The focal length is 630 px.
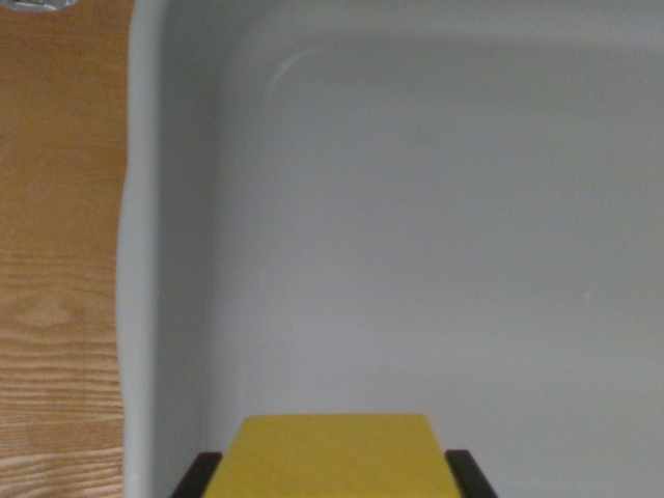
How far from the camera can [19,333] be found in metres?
0.474

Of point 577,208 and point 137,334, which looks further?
point 577,208

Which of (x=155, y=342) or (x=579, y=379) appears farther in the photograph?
(x=579, y=379)

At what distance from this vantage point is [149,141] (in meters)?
0.336

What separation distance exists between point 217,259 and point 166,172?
11.4 centimetres

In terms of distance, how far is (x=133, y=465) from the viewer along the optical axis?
0.348 metres

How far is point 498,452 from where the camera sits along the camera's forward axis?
47.1 cm

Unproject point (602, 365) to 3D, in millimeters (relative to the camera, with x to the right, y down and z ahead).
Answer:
(193, 80, 465)

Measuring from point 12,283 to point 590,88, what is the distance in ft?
1.438

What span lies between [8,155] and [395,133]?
27.8cm

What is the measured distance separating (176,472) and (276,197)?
0.194 m

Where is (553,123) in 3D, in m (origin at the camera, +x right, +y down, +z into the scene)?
(0.153, -0.093, 0.451)

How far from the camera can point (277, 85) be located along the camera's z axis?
0.448 meters

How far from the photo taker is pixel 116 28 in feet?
1.484

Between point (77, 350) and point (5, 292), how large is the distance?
6.6 centimetres

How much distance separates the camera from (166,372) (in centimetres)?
37.1

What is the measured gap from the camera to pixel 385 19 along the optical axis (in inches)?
17.46

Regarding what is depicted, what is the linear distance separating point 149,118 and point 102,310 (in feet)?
0.637

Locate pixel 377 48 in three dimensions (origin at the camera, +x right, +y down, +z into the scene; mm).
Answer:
(28, -145, 445)

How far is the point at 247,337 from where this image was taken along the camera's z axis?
463 mm

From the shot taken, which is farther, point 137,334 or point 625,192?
point 625,192
